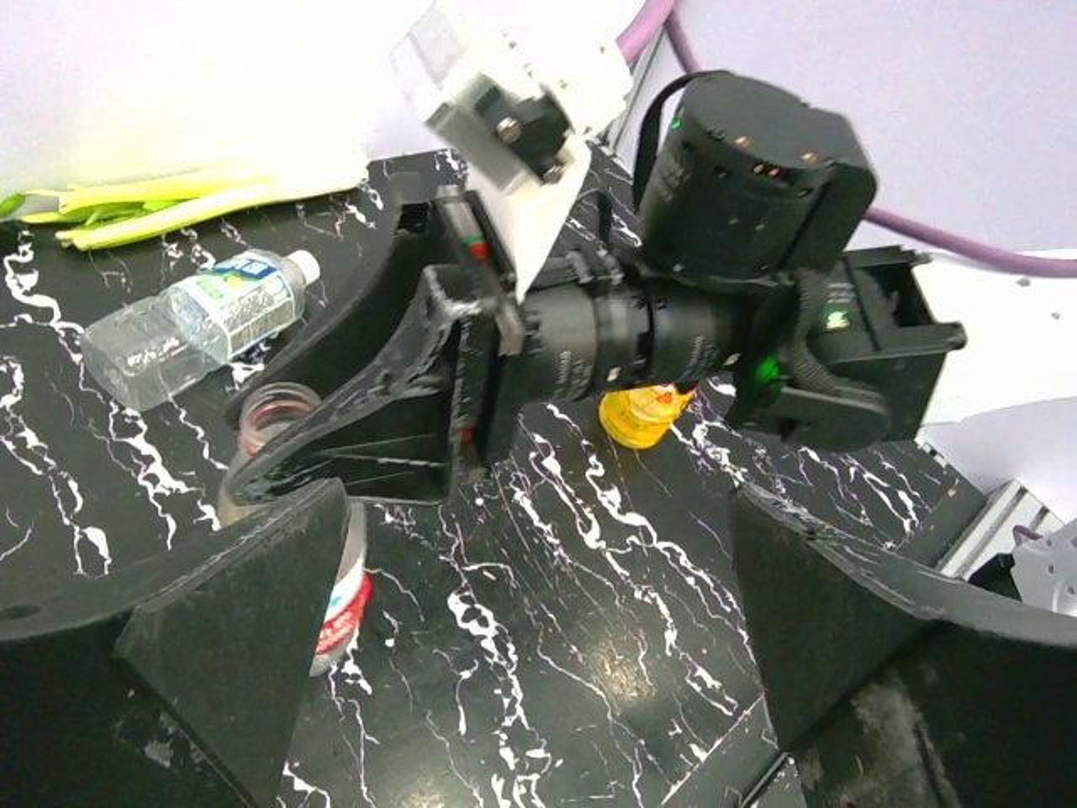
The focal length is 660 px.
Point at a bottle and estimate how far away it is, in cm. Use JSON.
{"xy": [155, 345], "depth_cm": 48.0}
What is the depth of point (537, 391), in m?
0.25
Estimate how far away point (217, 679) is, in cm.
8.9
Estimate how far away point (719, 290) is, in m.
0.24
